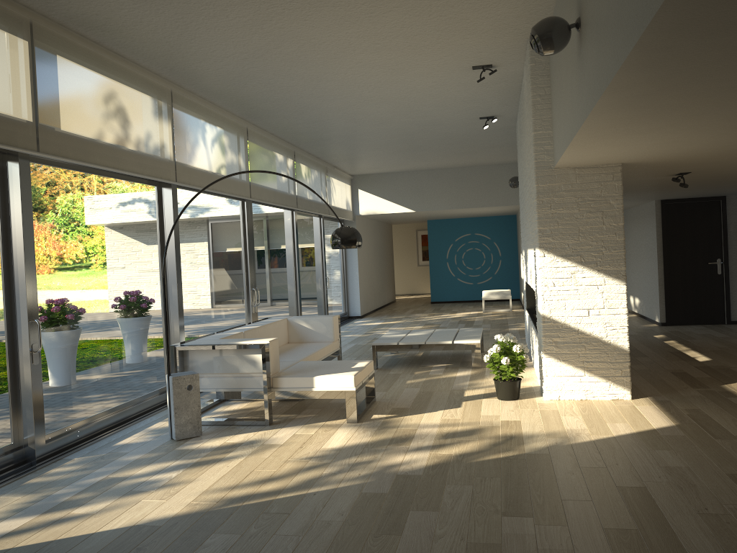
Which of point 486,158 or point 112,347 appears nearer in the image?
point 112,347

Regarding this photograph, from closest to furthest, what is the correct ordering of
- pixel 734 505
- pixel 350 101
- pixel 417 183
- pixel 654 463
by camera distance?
pixel 734 505 < pixel 654 463 < pixel 350 101 < pixel 417 183

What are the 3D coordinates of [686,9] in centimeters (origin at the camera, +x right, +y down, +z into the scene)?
(93, -75, 186)

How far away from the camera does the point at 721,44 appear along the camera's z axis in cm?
221

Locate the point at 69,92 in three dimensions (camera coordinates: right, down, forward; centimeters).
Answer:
(-217, -128, 464)

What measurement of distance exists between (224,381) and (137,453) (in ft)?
3.07

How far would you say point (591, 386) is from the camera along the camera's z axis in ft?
17.5

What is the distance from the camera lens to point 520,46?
556 centimetres

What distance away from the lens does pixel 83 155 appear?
4765mm

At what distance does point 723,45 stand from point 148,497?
3.48m

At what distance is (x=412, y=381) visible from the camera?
647cm

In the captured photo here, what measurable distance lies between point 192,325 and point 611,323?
3974 mm

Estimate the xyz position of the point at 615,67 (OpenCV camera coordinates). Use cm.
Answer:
(98, -79, 252)

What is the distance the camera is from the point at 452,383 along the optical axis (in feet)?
20.7

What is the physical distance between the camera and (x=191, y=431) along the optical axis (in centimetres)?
476

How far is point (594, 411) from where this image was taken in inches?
195

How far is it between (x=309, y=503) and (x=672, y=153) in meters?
3.64

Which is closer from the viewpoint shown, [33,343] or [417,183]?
[33,343]

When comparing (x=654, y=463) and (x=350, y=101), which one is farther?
(x=350, y=101)

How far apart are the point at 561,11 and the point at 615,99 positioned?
161 cm

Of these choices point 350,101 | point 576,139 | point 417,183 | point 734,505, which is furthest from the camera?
point 417,183

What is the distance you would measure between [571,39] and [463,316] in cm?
949

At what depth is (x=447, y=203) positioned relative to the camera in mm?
13191
